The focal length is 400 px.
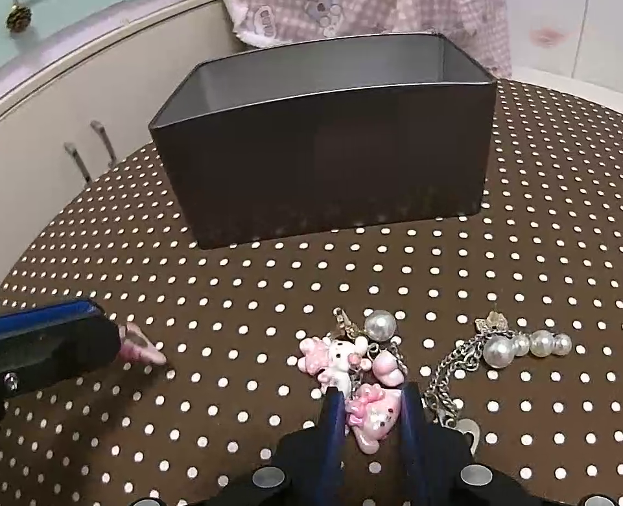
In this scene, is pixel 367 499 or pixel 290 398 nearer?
pixel 367 499

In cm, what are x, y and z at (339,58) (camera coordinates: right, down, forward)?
(1.3, -11.4, 21.6)

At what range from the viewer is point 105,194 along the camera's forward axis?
263mm

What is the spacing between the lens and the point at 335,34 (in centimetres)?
73.0

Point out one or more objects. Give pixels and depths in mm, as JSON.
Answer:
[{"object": "brown dotted tablecloth", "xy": [603, 238], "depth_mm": 158}, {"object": "box", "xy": [324, 166], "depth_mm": 164}]

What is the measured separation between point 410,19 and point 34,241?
0.700 metres

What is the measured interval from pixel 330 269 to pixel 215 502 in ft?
0.377

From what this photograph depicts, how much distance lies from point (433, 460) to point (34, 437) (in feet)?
0.540

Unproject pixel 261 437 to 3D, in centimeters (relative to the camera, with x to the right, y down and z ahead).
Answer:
(-1.8, 6.0, 12.1)

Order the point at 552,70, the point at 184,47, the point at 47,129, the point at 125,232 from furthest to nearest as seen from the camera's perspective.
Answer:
the point at 552,70, the point at 184,47, the point at 47,129, the point at 125,232

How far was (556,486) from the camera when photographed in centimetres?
8.9

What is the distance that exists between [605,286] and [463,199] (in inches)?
3.00

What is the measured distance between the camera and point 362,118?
14.9cm

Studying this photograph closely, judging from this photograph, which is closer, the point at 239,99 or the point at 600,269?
the point at 600,269

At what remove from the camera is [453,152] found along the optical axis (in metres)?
0.159

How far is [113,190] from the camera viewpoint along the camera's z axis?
0.264 m

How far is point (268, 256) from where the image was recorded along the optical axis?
0.599 ft

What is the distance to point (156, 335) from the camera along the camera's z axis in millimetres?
160
